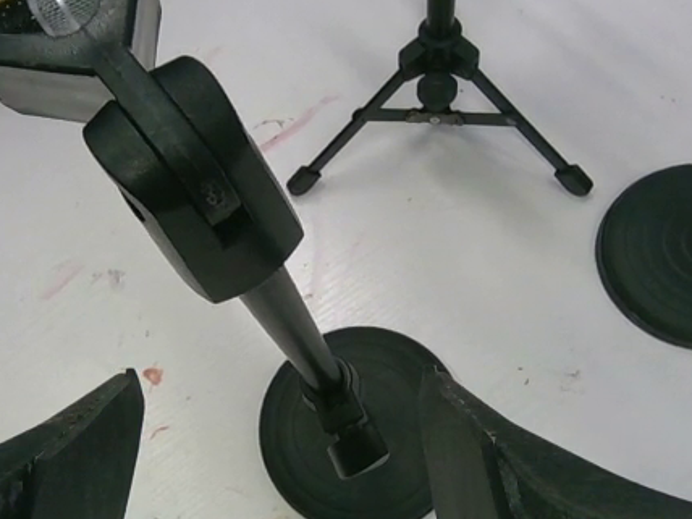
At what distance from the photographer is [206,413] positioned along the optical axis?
0.369 m

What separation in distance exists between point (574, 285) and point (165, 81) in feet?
1.106

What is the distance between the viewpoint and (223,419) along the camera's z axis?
367 mm

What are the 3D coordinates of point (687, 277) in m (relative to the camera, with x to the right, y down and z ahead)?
(0.187, 0.010, 0.357)

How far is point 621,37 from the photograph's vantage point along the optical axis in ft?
1.436

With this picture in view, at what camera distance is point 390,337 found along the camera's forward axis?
14.49 inches

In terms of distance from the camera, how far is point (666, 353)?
357 millimetres

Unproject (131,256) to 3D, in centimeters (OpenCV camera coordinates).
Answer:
(-14.2, -0.2, 41.5)

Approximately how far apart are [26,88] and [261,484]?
30.2 cm

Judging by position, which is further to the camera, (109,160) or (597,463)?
(597,463)

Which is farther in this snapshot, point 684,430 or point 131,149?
point 684,430

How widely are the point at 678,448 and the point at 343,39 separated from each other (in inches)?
13.21

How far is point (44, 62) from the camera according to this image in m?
0.081

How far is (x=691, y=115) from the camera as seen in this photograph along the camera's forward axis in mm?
411

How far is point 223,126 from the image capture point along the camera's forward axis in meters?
0.082

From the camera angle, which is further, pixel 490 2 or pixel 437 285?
pixel 490 2

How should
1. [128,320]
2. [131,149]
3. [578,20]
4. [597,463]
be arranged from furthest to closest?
1. [578,20]
2. [128,320]
3. [597,463]
4. [131,149]

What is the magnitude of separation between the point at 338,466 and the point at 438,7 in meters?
0.230

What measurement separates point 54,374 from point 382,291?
0.214 metres

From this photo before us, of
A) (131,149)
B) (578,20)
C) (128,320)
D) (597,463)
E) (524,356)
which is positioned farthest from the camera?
(578,20)

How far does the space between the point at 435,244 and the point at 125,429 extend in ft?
0.948

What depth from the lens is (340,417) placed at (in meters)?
0.216

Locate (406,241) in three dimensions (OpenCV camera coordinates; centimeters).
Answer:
(3.7, -1.0, 39.9)
